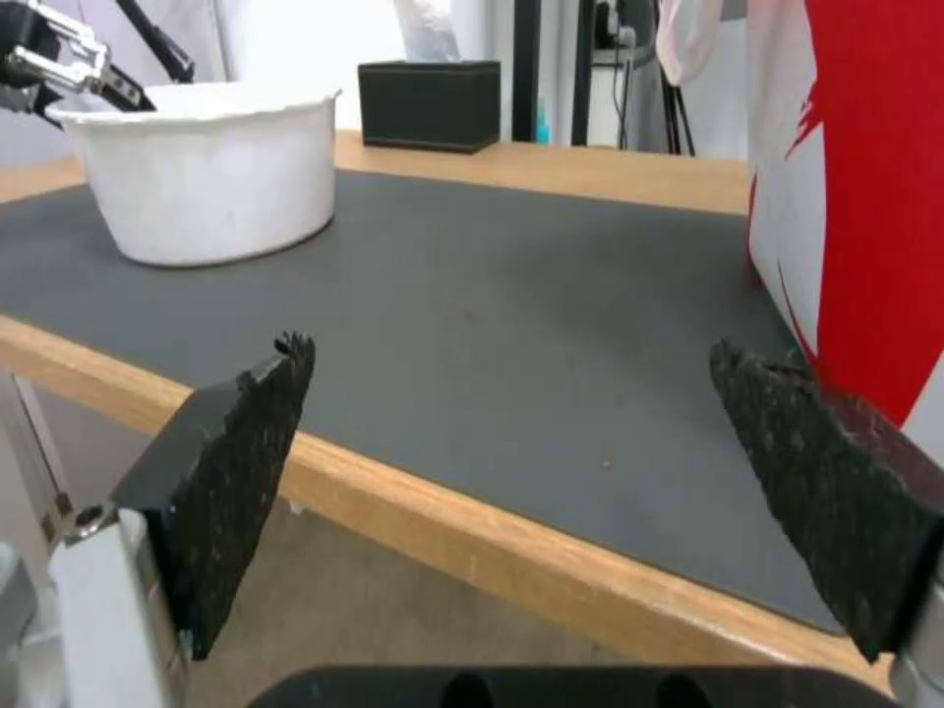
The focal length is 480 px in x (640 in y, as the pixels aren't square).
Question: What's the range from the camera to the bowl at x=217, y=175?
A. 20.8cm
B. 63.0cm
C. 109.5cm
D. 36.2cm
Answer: D. 36.2cm

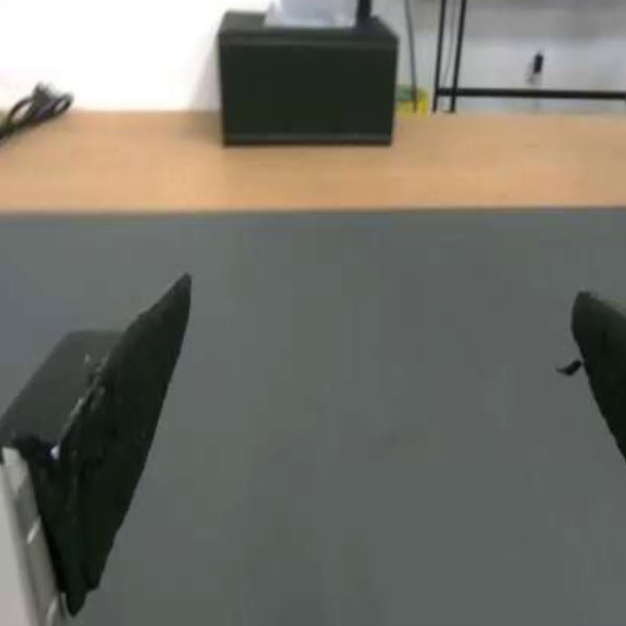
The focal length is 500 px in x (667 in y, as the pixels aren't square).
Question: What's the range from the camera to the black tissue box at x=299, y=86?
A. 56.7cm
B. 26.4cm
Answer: A. 56.7cm

